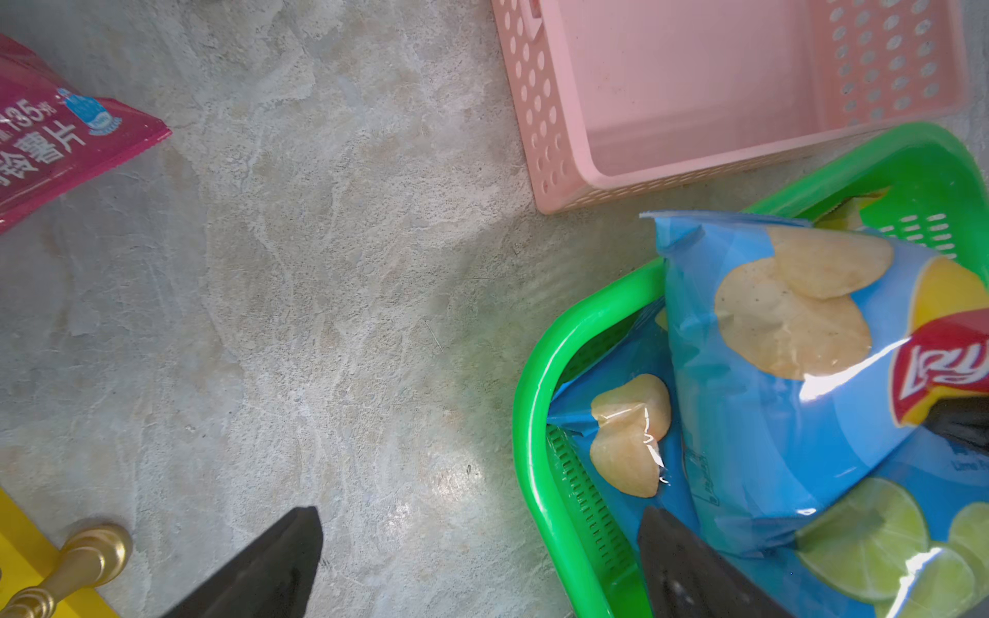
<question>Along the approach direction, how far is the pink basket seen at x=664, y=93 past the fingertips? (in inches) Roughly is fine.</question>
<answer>about 10 in</answer>
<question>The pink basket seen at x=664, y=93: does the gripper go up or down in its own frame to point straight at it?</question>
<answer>up</answer>
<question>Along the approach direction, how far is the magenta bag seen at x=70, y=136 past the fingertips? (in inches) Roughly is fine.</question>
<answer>about 4 in</answer>
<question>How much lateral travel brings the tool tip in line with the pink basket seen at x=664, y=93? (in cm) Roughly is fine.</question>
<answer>right: 15 cm</answer>
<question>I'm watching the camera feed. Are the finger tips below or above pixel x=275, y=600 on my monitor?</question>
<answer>above</answer>
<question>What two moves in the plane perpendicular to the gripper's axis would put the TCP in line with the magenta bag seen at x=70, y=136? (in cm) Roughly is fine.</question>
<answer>left: 19 cm, up: 9 cm</answer>
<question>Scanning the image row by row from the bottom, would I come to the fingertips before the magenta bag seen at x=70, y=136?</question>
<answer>yes</answer>
